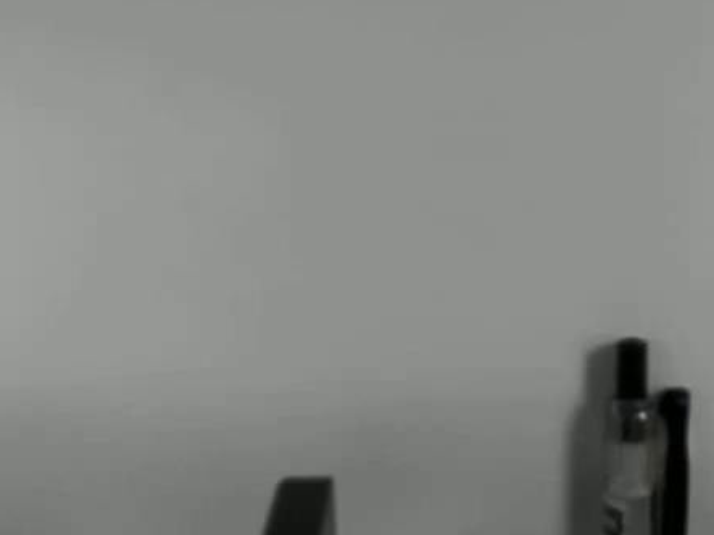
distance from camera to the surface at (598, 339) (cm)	20.8
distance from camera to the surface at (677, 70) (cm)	19.8
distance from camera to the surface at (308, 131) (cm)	20.1
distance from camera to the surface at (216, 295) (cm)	20.7
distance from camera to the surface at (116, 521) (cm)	21.6
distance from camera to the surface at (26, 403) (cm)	21.1
